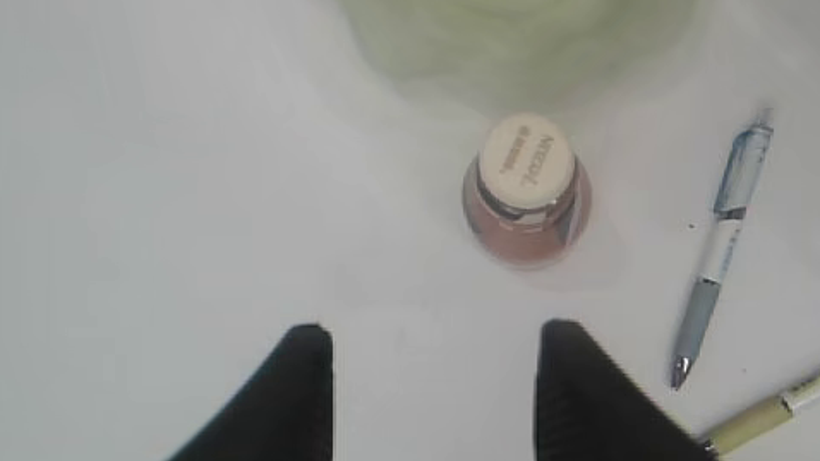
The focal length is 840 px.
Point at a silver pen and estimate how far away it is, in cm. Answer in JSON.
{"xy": [750, 146], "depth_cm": 42.4}
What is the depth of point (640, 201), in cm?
43.4
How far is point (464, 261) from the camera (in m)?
0.441
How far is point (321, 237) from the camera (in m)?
0.454
